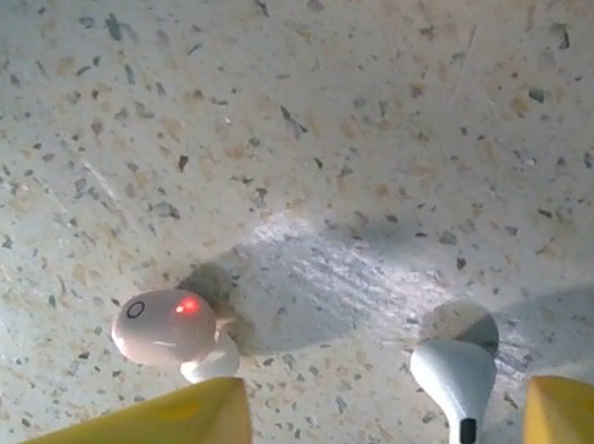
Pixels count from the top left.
Input: Is the end effector's horizontal position to the right of the pinkish earbud located at column 163, row 329? Answer in JSON.
Output: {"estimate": true}
Input: Horizontally in the photo, is the path from the white stemmed earbud located at column 454, row 370 to the pinkish earbud located at column 163, row 329 to the right or to the left? Answer in JSON.
Output: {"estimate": "left"}
